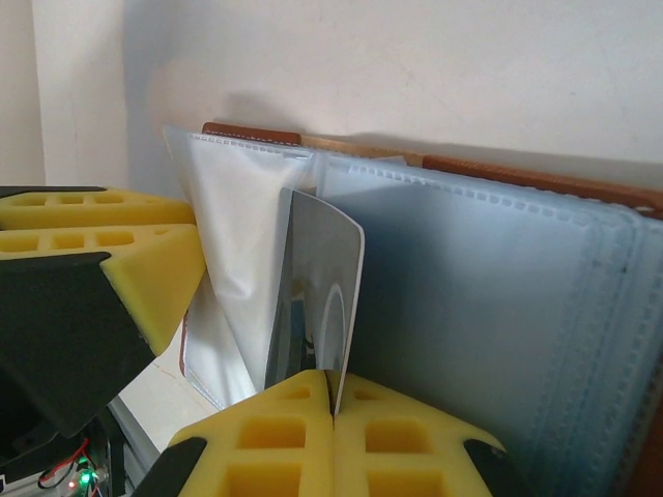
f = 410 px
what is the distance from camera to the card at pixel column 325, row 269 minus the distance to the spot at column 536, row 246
2.8 cm farther.
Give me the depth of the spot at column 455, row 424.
6.8 cm or so.
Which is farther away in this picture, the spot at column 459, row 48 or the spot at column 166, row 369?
I think the spot at column 166, row 369.
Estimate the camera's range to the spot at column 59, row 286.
It's roughly 10.1 cm from the lens.
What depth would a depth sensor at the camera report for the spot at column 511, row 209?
It's roughly 6.7 cm from the lens.
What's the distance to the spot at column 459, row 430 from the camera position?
Roughly 6.6 cm.
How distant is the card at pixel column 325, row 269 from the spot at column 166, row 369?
Around 15.7 cm.
